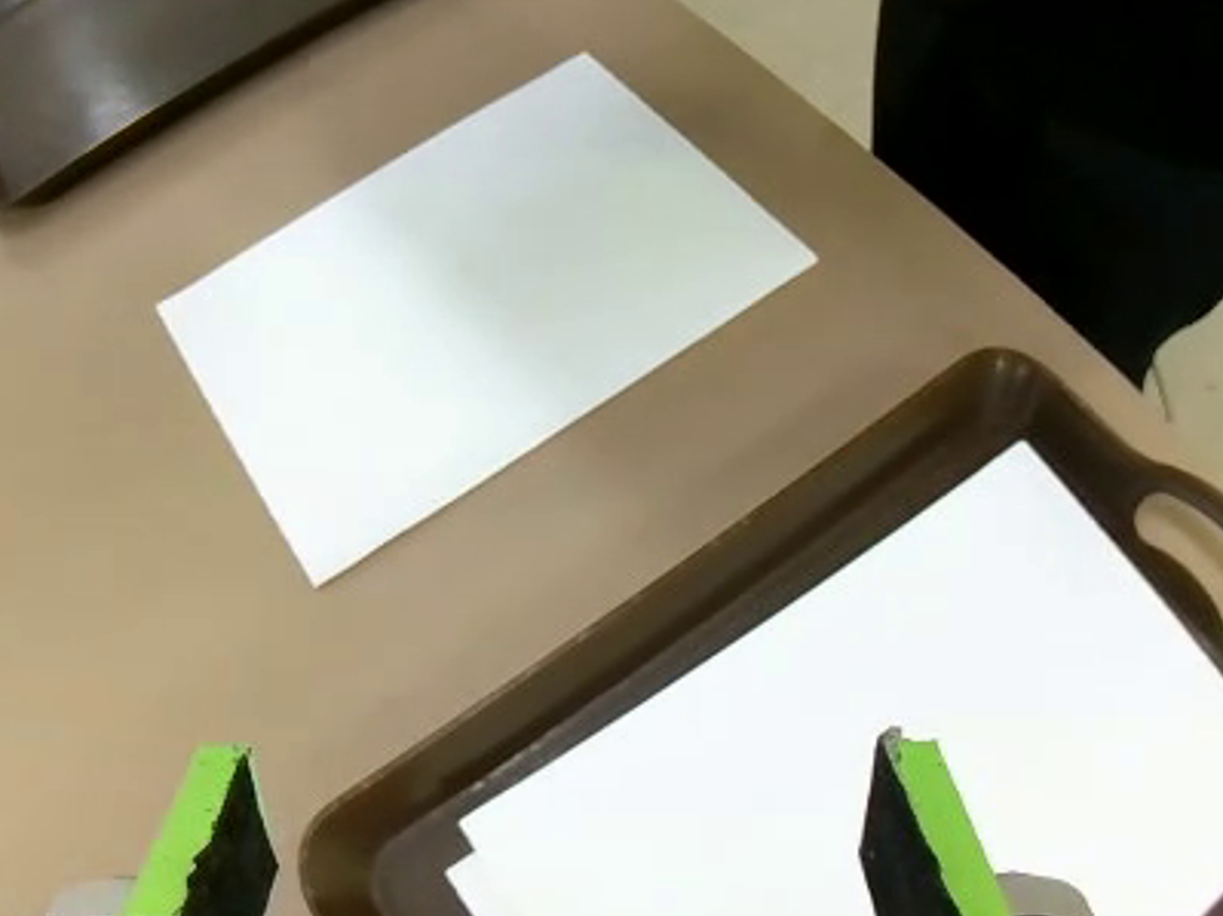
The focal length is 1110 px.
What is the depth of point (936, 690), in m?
0.43
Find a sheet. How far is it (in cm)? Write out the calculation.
Position in the image: (381, 353)
Endpoints: (235, 448), (697, 154)
Size in the image = √((697 − 235)² + (448 − 154)²) = 548 px
True size ≈ 29.3 cm
Depth = focal length × true size ÷ size in the image = 1110 × 29.3 ÷ 548 = 59.3 cm
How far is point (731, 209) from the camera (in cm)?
57.2
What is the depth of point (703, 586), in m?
0.45
